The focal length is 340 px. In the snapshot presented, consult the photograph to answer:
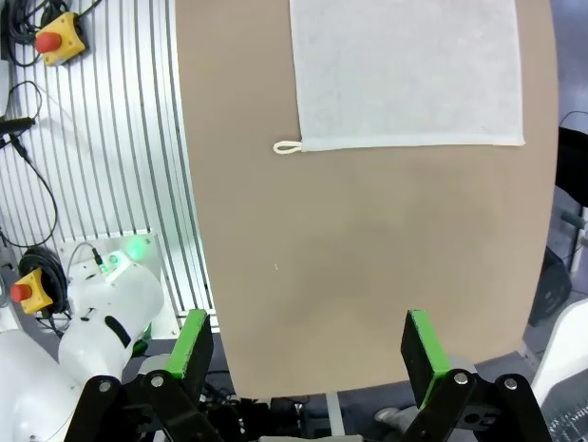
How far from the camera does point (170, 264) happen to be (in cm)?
64.1

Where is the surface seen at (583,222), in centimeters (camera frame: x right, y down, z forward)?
(158.5, 0.1, 140.8)

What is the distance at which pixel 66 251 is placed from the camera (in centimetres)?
61.8

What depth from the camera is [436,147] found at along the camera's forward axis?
1.498ft

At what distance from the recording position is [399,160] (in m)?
0.460

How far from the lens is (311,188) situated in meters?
0.467

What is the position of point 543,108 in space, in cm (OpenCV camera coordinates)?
(41.1, -18.7, 44.1)

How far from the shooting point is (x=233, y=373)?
0.563m

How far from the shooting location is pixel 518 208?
493 mm

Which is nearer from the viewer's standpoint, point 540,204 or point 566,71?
point 540,204

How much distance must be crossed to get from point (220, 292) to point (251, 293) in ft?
0.153

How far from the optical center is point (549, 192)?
48.8 centimetres

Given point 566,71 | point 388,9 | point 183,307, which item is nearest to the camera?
point 388,9

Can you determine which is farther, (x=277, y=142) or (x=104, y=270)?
(x=104, y=270)

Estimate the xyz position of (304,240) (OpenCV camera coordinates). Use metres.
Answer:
(0.015, 0.028, 0.490)

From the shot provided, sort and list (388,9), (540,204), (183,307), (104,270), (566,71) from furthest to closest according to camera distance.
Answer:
(566,71)
(183,307)
(104,270)
(540,204)
(388,9)

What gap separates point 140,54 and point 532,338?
2395mm

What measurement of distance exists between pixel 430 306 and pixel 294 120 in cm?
37.4

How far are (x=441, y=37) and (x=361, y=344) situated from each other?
50.0cm

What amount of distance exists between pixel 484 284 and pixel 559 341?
0.374m

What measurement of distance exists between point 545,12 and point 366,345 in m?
0.662

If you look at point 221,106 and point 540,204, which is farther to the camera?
point 540,204

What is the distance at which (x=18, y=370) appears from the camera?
0.903 ft
